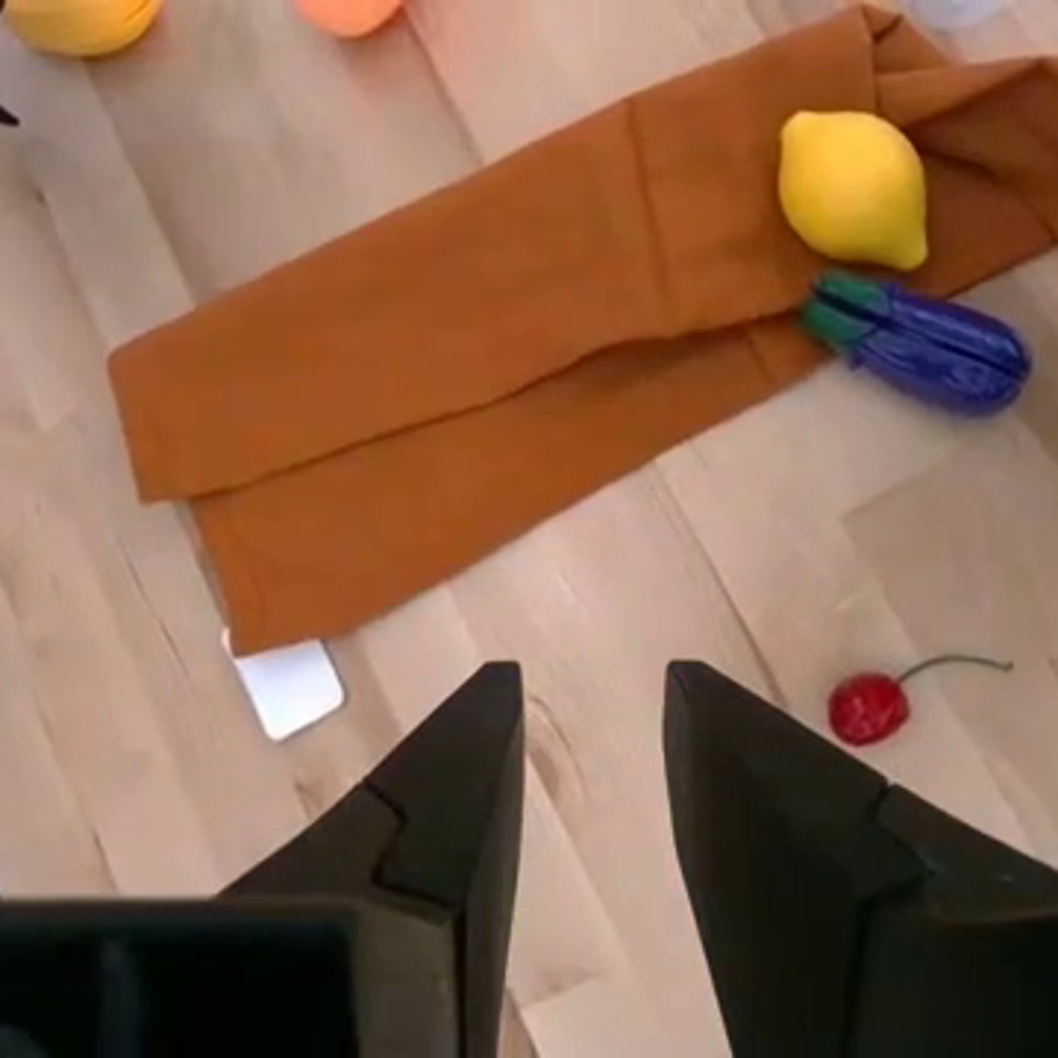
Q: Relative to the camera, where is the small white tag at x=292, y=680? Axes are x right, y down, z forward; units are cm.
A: [-8.8, 5.5, 37.5]
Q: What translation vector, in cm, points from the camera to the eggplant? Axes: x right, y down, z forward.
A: [13.5, -6.2, 30.8]
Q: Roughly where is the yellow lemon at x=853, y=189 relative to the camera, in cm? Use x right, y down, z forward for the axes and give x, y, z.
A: [11.0, -11.4, 30.8]
